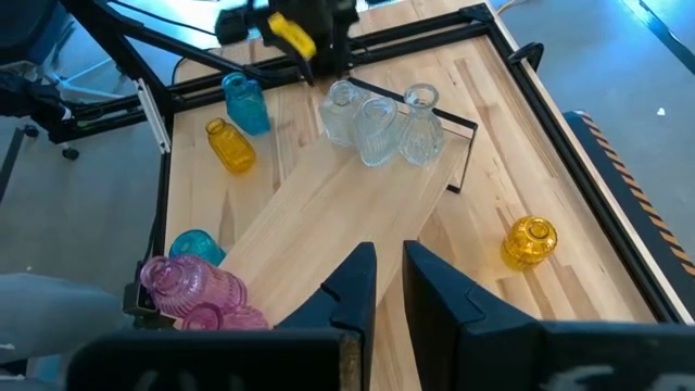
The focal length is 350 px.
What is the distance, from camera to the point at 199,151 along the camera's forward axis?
0.734 metres

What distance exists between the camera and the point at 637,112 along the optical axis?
1.607 metres

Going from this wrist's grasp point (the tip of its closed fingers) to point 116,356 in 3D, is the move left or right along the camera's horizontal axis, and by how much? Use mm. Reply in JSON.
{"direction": "left", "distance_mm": 35}

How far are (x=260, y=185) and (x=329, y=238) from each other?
283 mm

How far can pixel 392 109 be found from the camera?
17.01 inches

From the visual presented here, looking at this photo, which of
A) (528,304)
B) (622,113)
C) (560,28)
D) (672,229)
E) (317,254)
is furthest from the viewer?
(560,28)

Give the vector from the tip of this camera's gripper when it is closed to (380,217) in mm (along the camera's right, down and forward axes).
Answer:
(22, 9, 338)

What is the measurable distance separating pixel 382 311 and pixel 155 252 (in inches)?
16.59

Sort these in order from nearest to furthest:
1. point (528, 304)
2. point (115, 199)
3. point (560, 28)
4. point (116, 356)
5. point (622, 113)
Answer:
point (116, 356)
point (528, 304)
point (622, 113)
point (115, 199)
point (560, 28)

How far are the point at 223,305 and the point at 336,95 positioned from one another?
0.278 metres

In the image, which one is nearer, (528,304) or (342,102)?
(342,102)

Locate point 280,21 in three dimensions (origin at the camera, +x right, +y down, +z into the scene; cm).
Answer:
(-7.0, -16.5, 33.1)

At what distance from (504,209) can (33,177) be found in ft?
7.902

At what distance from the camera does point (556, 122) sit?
0.631m

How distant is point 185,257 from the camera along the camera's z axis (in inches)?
13.19

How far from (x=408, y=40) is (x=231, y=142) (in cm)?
45.3

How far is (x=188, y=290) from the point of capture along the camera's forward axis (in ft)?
1.051

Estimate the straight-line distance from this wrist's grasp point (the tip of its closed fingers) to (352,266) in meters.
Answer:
0.027

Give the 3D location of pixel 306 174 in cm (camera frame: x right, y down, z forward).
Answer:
(-6.7, -3.0, 49.4)

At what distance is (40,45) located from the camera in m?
1.548

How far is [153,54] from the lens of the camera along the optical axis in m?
0.785

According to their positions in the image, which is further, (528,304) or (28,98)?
(28,98)

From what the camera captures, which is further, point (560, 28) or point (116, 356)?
point (560, 28)

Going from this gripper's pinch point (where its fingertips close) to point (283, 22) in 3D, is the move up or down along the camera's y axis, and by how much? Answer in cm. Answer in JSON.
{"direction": "up", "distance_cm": 18.1}

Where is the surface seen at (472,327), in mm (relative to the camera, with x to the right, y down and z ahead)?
(20, 22, 58)

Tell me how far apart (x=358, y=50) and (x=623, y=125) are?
1.445 m

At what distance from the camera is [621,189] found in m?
1.429
